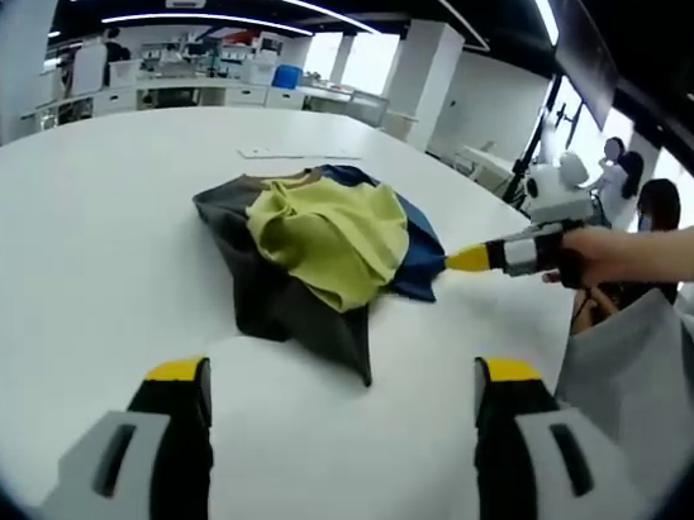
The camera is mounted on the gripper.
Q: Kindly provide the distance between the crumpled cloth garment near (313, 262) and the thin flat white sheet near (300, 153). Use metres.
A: It comes to 0.39 metres.
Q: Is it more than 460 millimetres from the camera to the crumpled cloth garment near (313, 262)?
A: no
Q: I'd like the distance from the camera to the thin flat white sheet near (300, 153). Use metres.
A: About 0.53 metres from the camera.
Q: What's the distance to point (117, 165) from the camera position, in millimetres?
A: The camera is 313 millimetres from point (117, 165).
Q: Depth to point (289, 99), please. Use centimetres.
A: Roughly 217 centimetres from the viewpoint.
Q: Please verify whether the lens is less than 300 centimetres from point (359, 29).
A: no
